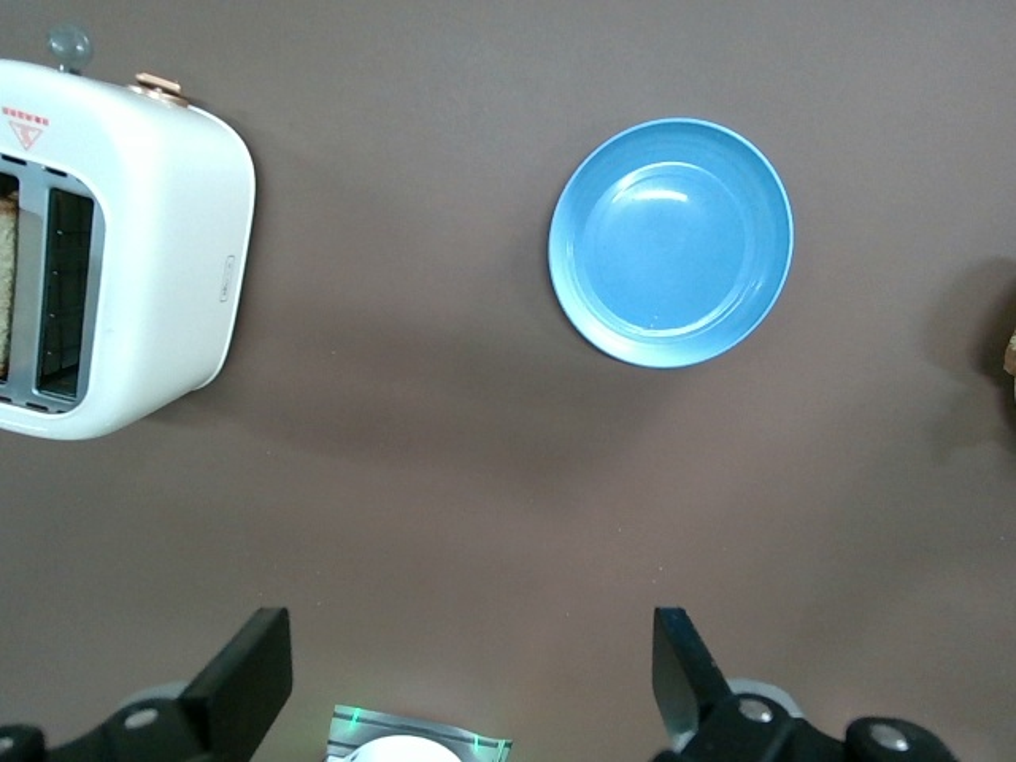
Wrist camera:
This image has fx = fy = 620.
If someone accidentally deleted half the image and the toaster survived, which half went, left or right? Right.
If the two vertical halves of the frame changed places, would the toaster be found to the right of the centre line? Yes.
